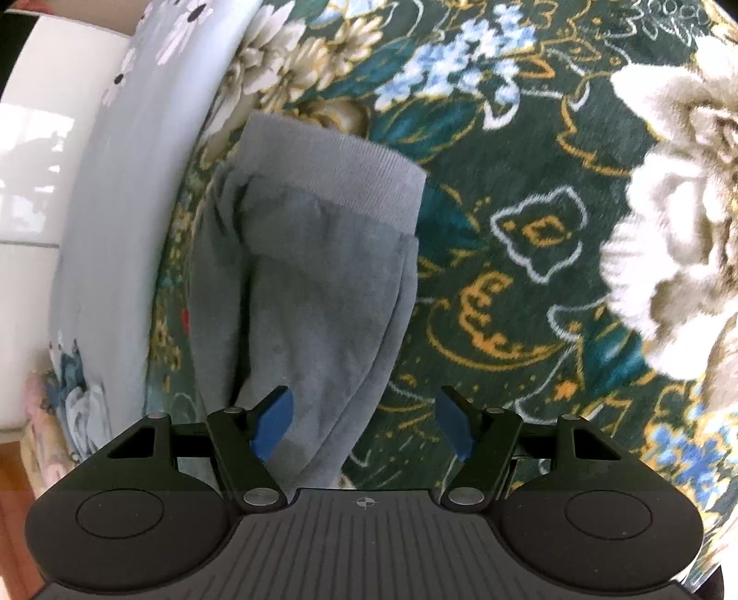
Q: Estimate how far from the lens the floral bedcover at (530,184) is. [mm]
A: about 166 mm
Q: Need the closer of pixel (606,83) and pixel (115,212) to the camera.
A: pixel (606,83)
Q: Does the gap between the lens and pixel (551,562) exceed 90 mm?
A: nope
